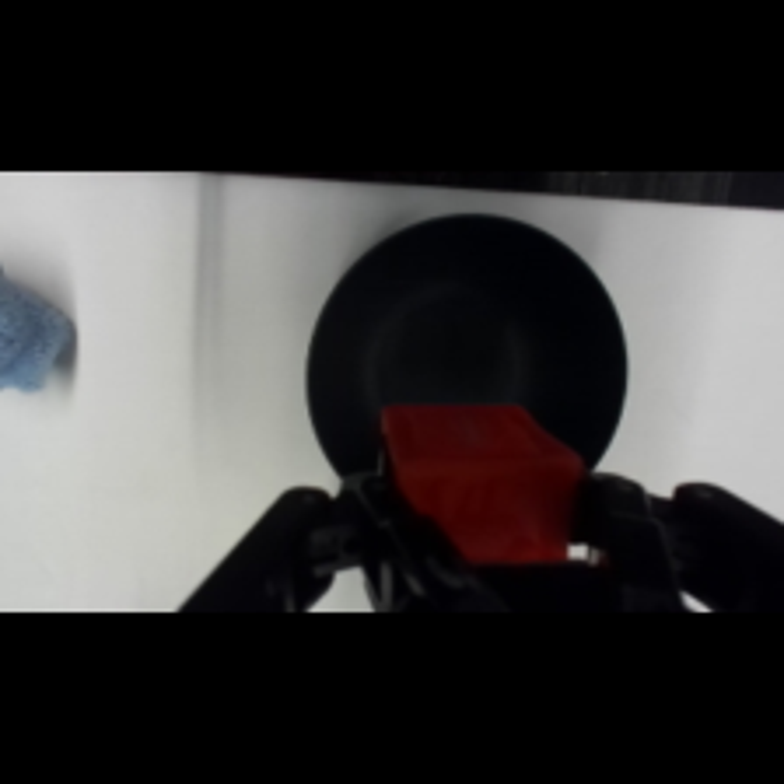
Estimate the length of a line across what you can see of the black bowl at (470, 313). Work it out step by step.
Real size: about 16.8 cm
Edge pixels: (311, 349), (619, 340)
Apparent size = sqrt((619 - 311)^2 + (349 - 340)^2) = 308 px
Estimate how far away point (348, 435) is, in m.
0.254
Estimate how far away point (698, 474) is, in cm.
30.3
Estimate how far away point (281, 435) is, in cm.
29.2
